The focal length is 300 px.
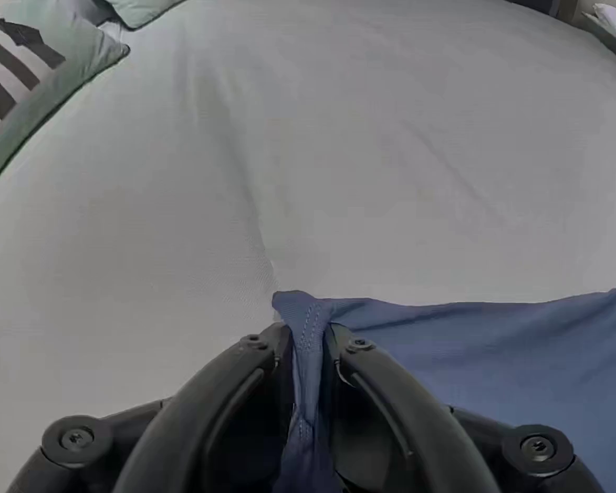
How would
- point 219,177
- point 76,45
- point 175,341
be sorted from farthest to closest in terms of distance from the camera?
1. point 76,45
2. point 219,177
3. point 175,341

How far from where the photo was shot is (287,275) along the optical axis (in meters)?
0.185

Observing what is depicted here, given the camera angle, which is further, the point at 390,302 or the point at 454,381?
the point at 390,302

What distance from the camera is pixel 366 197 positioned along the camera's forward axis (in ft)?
0.696

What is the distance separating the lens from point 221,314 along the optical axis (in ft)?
0.567

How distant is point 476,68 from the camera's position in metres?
0.322

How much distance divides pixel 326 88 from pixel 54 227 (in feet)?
0.983

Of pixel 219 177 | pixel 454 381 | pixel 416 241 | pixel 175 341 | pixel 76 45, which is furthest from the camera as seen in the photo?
pixel 76 45

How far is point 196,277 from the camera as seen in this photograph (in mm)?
184

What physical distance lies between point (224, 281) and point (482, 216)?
7.54 inches

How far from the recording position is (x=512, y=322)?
0.149 metres

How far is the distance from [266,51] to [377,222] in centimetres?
29.2

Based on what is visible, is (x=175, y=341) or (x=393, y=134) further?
(x=393, y=134)

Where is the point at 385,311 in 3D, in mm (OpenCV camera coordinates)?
(41, 35, 156)

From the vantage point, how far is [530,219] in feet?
0.656

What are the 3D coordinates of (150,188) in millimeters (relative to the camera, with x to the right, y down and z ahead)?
(-130, -44, 220)

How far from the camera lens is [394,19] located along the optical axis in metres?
0.412

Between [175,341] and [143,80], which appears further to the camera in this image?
[143,80]

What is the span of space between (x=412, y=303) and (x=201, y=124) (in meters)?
0.239

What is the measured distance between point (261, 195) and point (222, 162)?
0.164ft

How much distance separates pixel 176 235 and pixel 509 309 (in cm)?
22.5

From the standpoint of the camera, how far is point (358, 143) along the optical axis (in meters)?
0.241

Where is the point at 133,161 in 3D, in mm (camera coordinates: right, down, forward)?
(-161, -72, 236)
